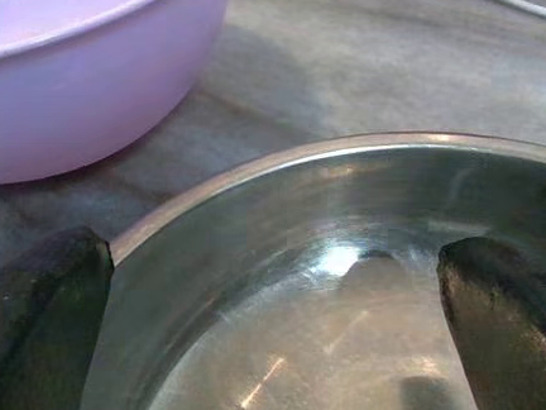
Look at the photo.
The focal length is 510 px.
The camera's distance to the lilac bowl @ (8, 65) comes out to 92 mm.
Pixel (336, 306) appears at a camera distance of 122 mm.
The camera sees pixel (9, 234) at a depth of 148 mm.
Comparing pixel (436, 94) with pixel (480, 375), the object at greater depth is pixel (436, 94).
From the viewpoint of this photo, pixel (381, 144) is 116 mm away.
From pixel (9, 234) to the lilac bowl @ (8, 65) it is 73 mm.
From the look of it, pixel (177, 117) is 182 mm from the camera.
